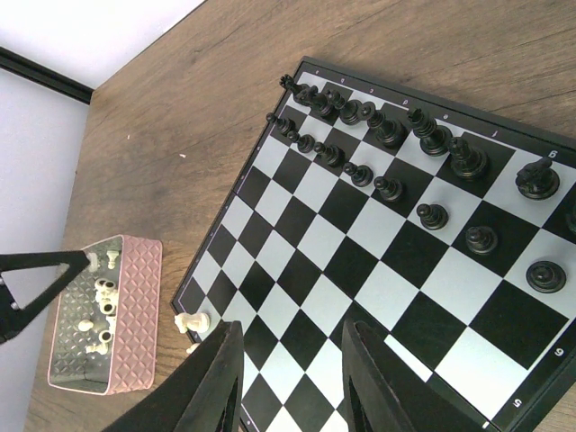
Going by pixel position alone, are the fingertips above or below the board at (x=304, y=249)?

Below

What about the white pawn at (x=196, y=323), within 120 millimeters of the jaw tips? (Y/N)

N

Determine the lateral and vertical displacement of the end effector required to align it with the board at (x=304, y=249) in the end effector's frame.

Right 10 millimeters and down 67 millimeters

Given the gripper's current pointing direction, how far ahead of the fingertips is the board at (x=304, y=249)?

163 millimeters

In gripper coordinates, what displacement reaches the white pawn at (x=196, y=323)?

Left 85 millimeters, down 150 millimeters and forward 173 millimeters

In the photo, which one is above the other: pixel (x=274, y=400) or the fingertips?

The fingertips

